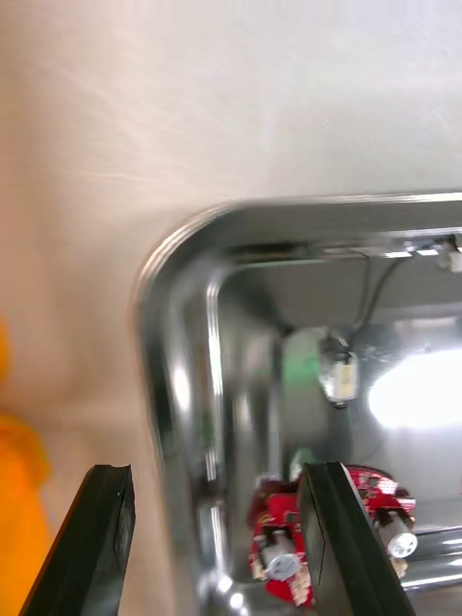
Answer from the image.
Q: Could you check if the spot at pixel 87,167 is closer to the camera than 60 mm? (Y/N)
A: N.
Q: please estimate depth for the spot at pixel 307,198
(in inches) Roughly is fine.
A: About 6 in.
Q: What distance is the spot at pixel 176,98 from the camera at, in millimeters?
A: About 126 mm.
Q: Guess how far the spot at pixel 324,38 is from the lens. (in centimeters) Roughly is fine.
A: About 12 cm.
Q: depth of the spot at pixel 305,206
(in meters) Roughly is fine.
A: About 0.11 m.
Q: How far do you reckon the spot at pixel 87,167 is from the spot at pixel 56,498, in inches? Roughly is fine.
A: About 6 in.
